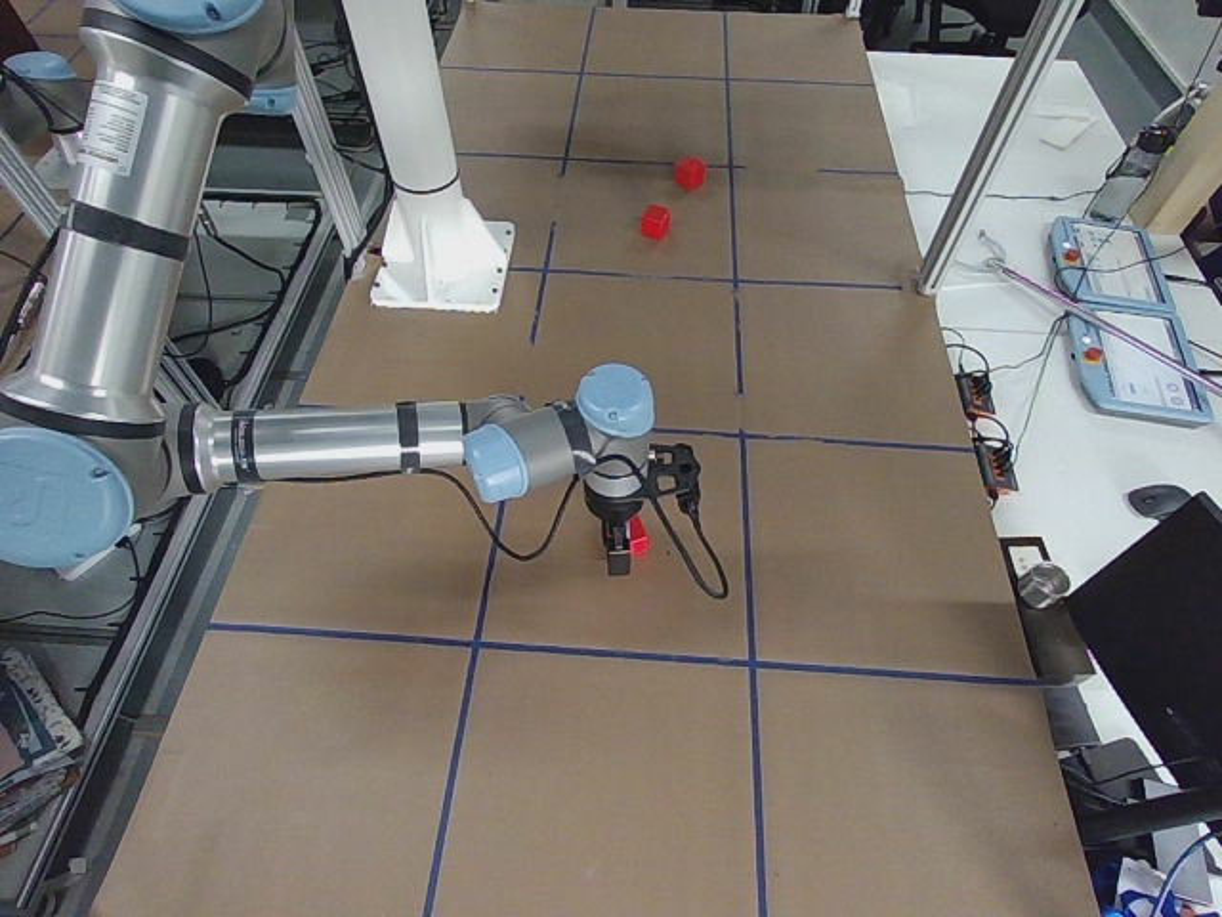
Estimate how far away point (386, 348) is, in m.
1.36
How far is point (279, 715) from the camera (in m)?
0.97
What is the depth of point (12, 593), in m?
1.85
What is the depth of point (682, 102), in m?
1.87
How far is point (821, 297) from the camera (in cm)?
144.6
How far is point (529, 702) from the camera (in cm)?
97.7
